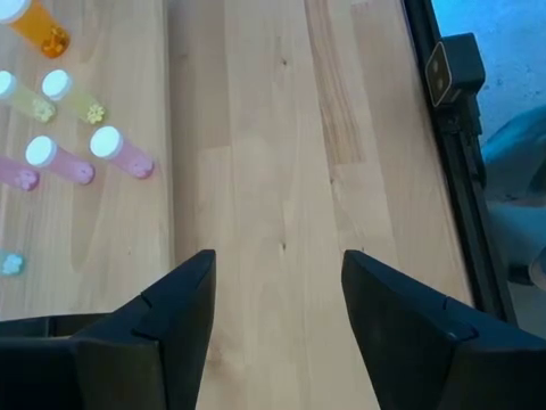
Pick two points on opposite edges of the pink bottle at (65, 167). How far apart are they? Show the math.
Actual size ≈ 6.3 cm
Opposite edges: (30, 144), (89, 182)
Size in pixels = √((89 − 30)² + (182 − 144)²) = 70 px
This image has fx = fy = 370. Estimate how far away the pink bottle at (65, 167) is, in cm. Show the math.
Depth = focal length × actual size / size in pixels = 370 × 6.3 / 70 = 33.3 cm
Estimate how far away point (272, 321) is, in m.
0.326
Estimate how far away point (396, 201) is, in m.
0.328
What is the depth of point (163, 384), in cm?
6.1
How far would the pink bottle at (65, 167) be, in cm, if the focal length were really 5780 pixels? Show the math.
Depth = focal length × actual size / size in pixels = 5780 × 6.3 / 70 = 520.2 cm
